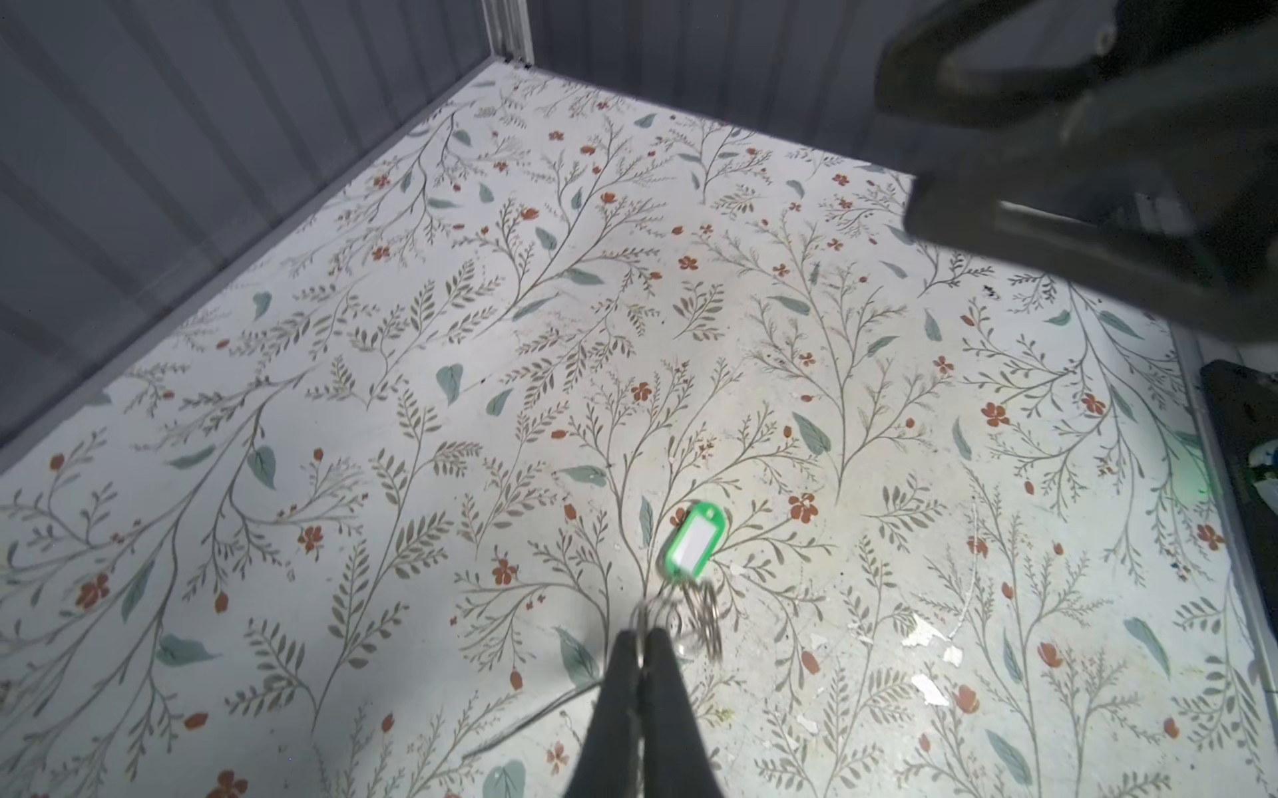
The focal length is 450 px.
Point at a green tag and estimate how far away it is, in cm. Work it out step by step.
Position in the image: (691, 549)
Edges: (672, 581), (715, 504)
Apparent size = √((715 - 672)² + (581 - 504)²) = 88 px
True size ≈ 5.0 cm
Depth = focal length · true size / apparent size = 450 · 5.0 / 88 = 25.6 cm
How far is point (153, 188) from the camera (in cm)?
32.3
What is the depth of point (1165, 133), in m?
0.072
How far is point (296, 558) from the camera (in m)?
0.252
